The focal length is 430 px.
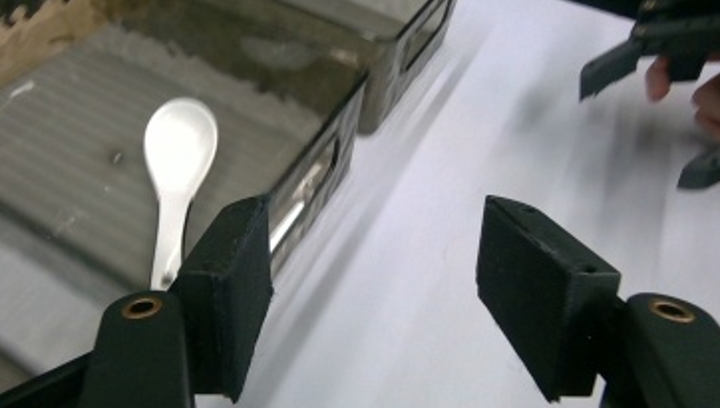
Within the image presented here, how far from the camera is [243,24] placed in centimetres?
23.9

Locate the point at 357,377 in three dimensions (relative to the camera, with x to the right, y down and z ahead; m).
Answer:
(-0.002, 0.083, 0.207)

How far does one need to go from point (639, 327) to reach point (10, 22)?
386mm

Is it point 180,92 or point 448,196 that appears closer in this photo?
point 448,196

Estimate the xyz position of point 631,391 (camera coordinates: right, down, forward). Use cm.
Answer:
(4.1, 2.8, 6.7)

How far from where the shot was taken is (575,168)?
307 mm

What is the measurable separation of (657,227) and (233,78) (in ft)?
0.951

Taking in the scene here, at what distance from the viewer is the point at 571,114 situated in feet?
1.116

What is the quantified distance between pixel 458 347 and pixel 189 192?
0.167 meters

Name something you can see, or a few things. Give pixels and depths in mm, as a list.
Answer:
- spoon (176, 162): 248 mm

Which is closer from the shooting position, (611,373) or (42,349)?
(611,373)

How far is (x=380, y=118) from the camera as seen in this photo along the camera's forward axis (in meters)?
0.295

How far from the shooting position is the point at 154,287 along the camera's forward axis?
0.205 meters

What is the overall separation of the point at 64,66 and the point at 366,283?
0.270 meters

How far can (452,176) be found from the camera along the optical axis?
0.946 ft

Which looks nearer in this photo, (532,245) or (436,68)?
(532,245)

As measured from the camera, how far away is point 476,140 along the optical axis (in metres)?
0.311

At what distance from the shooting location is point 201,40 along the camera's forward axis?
0.262 m
